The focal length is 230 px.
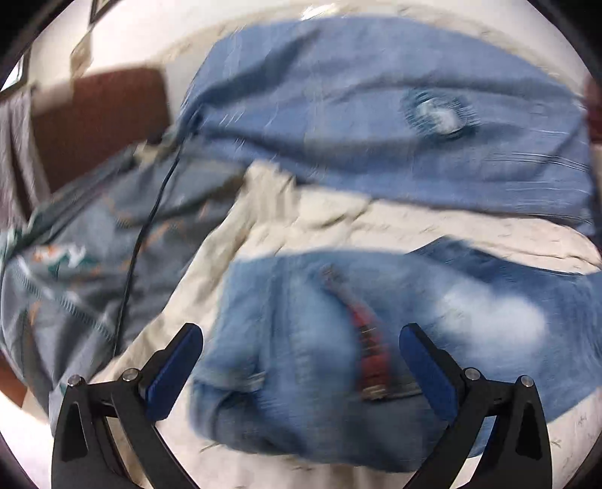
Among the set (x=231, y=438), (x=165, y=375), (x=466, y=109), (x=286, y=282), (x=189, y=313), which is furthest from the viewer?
(x=466, y=109)

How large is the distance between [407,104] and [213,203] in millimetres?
393

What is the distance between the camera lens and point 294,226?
1.109ft

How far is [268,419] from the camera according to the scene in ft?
0.351

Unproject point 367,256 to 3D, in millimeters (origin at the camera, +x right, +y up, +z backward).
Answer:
(65, 2, -216)

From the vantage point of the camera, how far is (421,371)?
7.9 cm

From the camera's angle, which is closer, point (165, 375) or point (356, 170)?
point (165, 375)

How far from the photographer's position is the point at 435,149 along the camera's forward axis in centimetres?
32.4

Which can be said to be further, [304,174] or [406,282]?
[304,174]

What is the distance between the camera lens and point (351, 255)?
21.4 cm

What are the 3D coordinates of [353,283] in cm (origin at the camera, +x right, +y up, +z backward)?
(4.6, -2.1, -19.1)

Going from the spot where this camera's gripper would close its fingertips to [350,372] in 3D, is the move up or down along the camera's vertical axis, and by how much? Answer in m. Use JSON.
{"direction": "down", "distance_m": 0.037}

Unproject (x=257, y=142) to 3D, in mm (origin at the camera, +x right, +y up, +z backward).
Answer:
(-74, 205, -367)

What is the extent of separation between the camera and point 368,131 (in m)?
0.331

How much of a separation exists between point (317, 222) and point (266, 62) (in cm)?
34.2

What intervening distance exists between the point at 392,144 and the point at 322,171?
0.130 metres

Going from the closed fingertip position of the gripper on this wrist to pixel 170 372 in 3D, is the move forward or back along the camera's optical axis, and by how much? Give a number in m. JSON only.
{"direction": "back", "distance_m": 0.060}

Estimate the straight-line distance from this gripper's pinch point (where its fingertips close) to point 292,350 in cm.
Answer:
3.1

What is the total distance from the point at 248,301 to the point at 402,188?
1.016 feet

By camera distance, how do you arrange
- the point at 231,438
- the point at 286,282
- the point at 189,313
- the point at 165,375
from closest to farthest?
the point at 165,375, the point at 231,438, the point at 286,282, the point at 189,313

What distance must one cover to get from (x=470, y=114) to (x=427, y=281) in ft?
1.228

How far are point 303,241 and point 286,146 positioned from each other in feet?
0.575

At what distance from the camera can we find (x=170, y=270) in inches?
9.71

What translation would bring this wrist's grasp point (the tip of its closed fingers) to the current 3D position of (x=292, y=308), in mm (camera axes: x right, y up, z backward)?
(-5, -3, -41)

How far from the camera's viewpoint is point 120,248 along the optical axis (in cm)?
21.1

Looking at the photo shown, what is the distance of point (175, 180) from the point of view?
1.091 ft

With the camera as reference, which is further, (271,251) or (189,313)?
(271,251)
